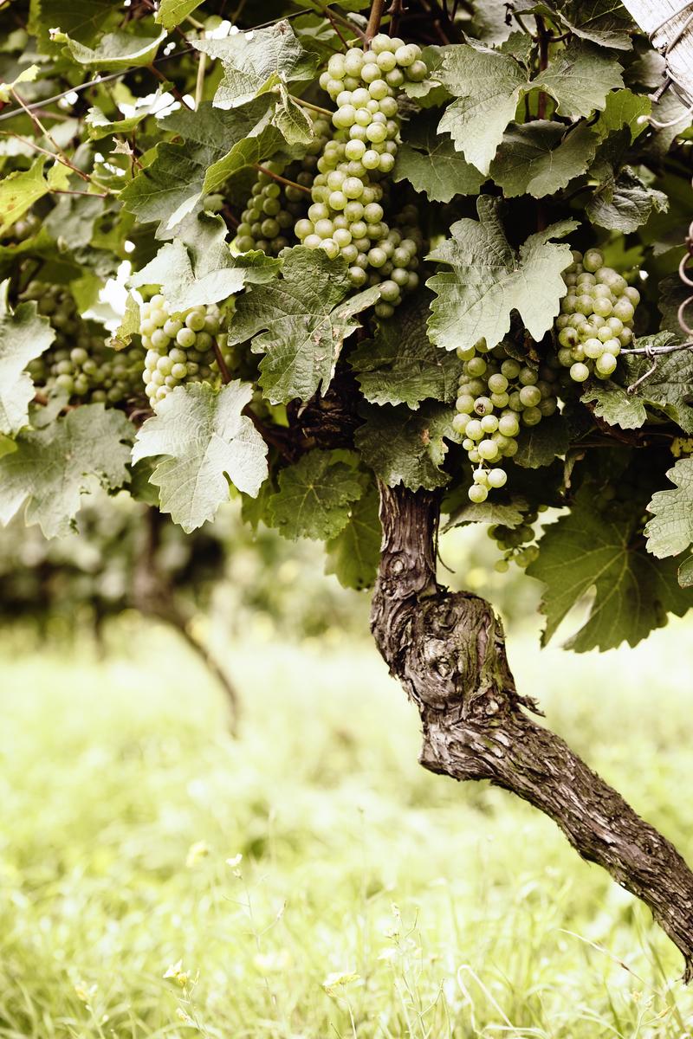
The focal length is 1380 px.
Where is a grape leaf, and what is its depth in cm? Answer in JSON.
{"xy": [509, 84], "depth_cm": 106.3}
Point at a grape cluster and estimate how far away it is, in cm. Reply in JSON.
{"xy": [364, 171], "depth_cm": 109.6}
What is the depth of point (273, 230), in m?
1.166
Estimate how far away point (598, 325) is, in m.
1.057
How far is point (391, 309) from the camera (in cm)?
113.9
